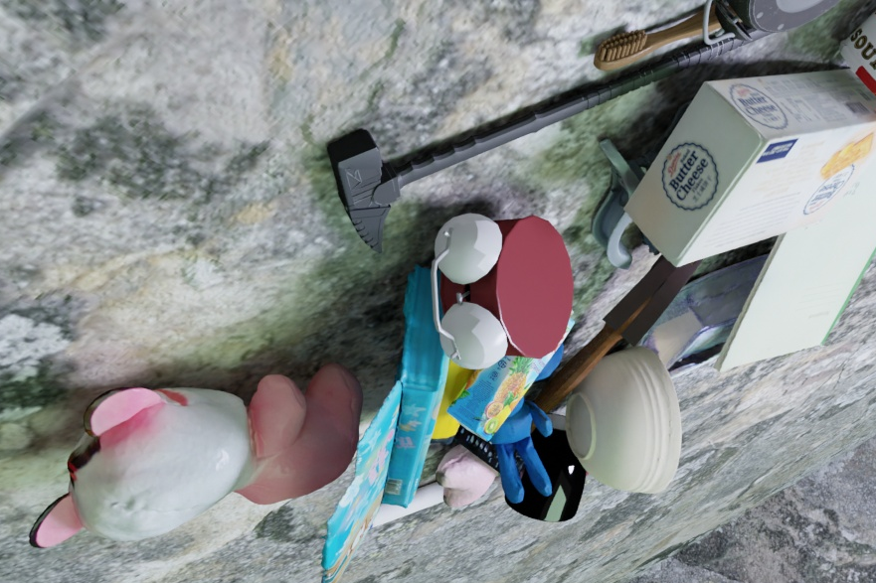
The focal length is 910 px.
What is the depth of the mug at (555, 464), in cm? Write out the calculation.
Endpoints: (555, 425), (555, 521)
True span ≈ 10.5 cm
Span in pixels = 521 - 425 = 96 px
Depth = focal length * true span / span in pixels = 910 * 10.5 / 96 = 99.5 cm
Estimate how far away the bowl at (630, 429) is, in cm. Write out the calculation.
Endpoints: (629, 348), (628, 492)
True span ≈ 14.5 cm
Span in pixels = sqrt((629 - 628)^2 + (492 - 348)^2) = 144 px
Depth = focal length * true span / span in pixels = 910 * 14.5 / 144 = 91.6 cm
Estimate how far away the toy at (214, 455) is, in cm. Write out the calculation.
Endpoints: (30, 543), (361, 390)
True span ≈ 24.6 cm
Span in pixels = sqrt((361 - 30)^2 + (543 - 390)^2) = 365 px
Depth = focal length * true span / span in pixels = 910 * 24.6 / 365 = 61.3 cm
